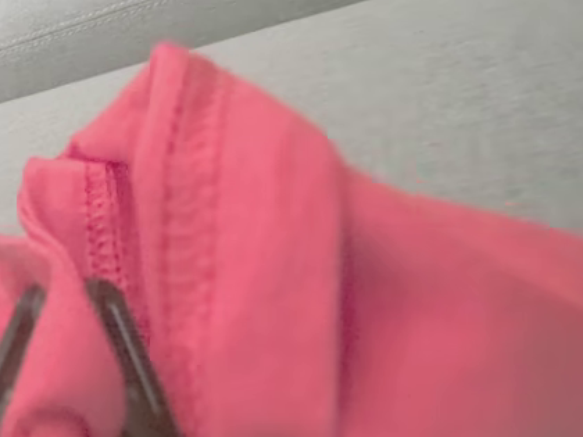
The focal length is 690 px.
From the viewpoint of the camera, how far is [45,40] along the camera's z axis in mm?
526

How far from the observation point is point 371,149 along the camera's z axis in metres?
0.266

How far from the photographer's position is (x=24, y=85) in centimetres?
53.5

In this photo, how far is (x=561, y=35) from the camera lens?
0.293 meters

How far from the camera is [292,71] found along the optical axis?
32.4cm

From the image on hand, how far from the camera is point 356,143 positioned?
27.1 cm
